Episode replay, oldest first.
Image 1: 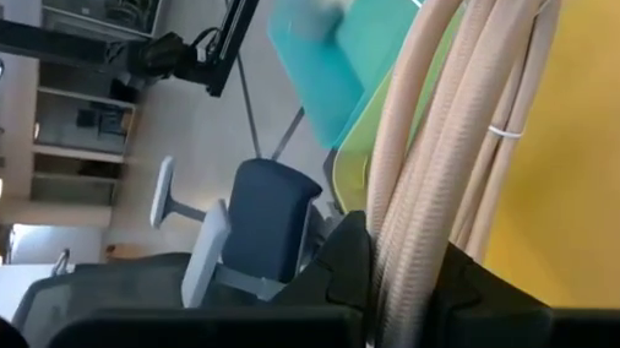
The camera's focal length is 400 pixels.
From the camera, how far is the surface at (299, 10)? 0.4 metres
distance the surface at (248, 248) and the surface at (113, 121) 5.3 metres
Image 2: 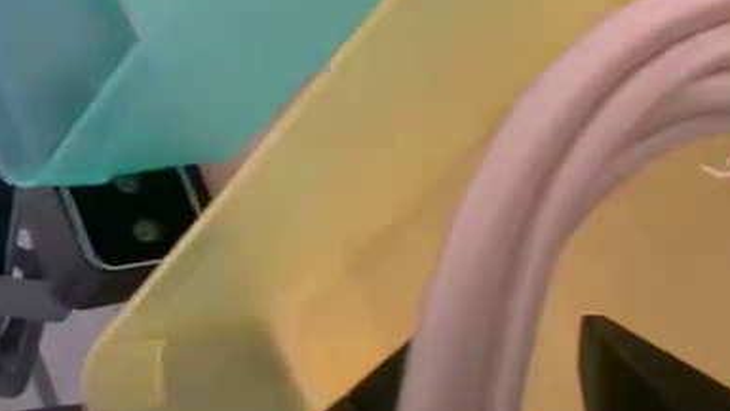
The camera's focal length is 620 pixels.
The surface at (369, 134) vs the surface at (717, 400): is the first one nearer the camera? nope
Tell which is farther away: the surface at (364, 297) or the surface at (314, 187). the surface at (364, 297)
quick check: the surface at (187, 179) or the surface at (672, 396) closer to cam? the surface at (672, 396)
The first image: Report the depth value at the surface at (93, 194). 5.7 metres
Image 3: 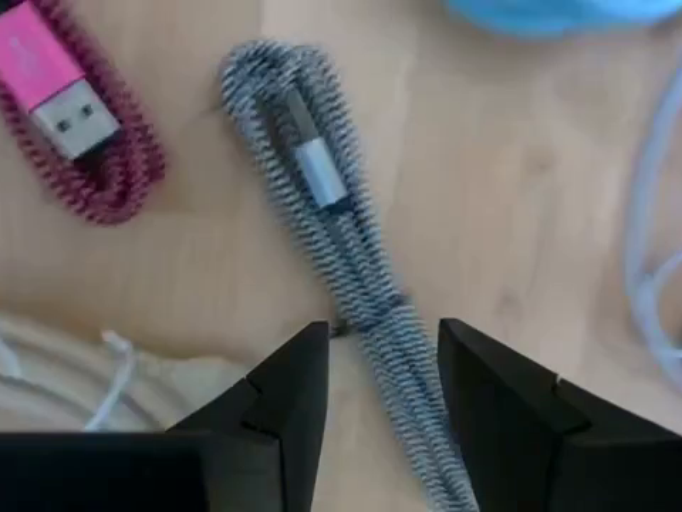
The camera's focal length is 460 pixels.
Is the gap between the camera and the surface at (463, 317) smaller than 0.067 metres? nope
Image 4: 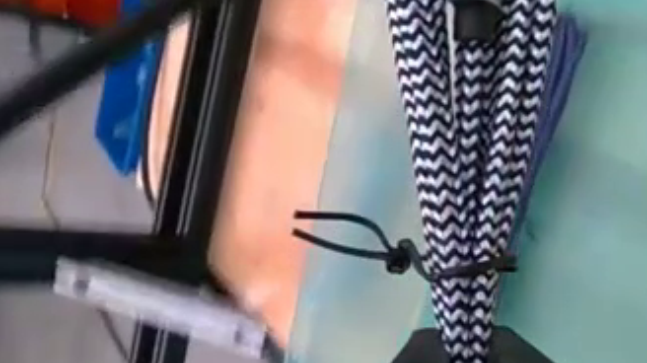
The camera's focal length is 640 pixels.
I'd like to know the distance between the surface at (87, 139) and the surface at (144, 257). 3.6 metres
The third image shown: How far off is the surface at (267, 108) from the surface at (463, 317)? 0.1 metres
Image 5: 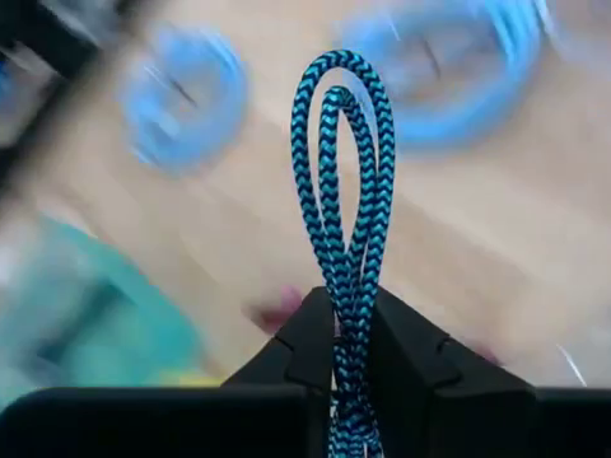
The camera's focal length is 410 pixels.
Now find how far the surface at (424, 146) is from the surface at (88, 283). 0.4 metres
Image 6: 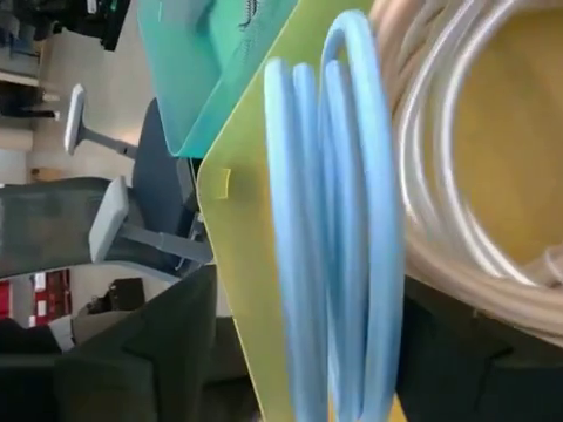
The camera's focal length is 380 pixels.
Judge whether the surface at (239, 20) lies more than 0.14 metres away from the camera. yep
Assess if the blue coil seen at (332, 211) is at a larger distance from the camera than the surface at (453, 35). nope
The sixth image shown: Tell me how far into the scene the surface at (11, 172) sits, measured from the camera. 5.1 metres
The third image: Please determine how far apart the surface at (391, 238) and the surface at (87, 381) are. 0.1 metres
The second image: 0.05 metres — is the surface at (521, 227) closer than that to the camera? nope
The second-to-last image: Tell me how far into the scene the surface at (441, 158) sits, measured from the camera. 0.3 metres
